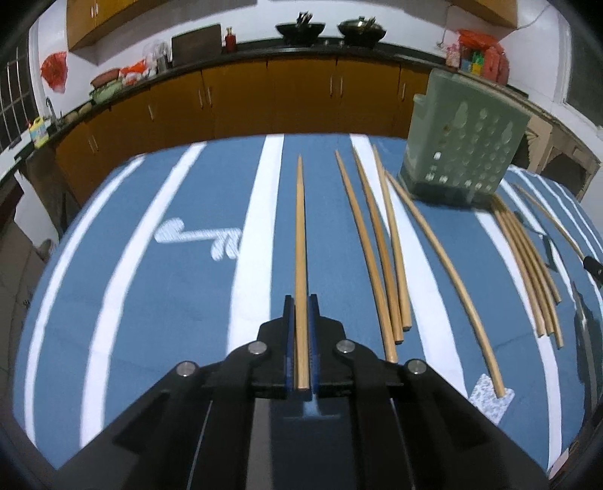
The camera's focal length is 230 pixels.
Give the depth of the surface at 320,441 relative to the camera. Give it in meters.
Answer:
0.097 meters.
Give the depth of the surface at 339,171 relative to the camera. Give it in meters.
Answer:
0.270 meters.
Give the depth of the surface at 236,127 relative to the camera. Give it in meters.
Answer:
1.269 meters.
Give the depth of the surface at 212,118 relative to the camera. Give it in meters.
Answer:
1.200 meters.
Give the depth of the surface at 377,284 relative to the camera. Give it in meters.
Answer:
0.162 meters.
